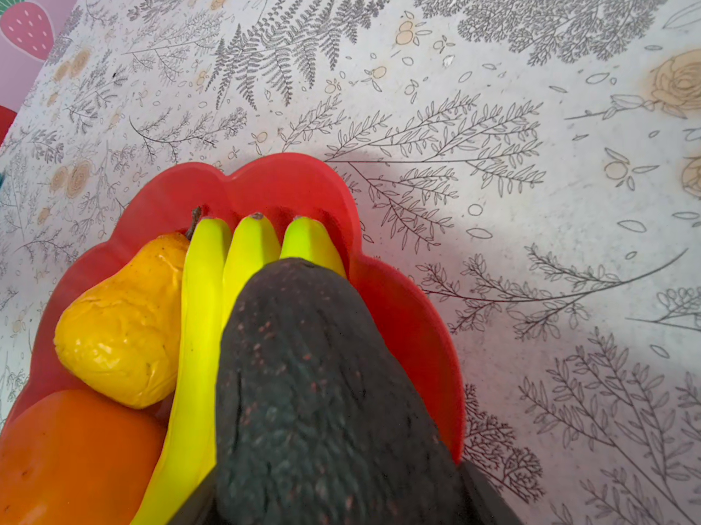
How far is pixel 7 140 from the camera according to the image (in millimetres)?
479

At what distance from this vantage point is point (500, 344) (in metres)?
0.152

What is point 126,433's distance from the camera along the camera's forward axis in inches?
6.67

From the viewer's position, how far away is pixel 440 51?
21.2 centimetres

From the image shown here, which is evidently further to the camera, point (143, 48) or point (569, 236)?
point (143, 48)

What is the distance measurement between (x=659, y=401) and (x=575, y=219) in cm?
6.8

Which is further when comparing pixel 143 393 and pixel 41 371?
pixel 41 371

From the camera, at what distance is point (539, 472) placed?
132 mm

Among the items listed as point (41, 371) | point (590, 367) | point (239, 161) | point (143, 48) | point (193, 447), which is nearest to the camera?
point (590, 367)

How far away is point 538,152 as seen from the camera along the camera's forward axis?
0.170 meters

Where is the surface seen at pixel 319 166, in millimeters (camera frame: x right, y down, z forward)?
(-13, -37, 156)

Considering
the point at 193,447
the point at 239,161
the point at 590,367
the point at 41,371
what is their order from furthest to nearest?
the point at 239,161 > the point at 41,371 > the point at 193,447 > the point at 590,367

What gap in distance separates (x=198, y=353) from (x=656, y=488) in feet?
0.586

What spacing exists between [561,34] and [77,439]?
11.19 inches

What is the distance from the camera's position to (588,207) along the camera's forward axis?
0.154 metres

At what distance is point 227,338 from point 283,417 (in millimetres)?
28

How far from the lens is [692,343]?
0.414ft

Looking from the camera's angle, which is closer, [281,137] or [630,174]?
[630,174]

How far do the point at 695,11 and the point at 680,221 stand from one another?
89mm

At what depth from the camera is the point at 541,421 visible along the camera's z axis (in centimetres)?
13.7

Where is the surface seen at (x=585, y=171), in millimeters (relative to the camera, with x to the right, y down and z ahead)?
(99, -35, 159)

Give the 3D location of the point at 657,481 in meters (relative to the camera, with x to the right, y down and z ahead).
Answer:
(0.100, 0.067, 0.119)

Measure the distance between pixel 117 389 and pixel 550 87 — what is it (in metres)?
0.243
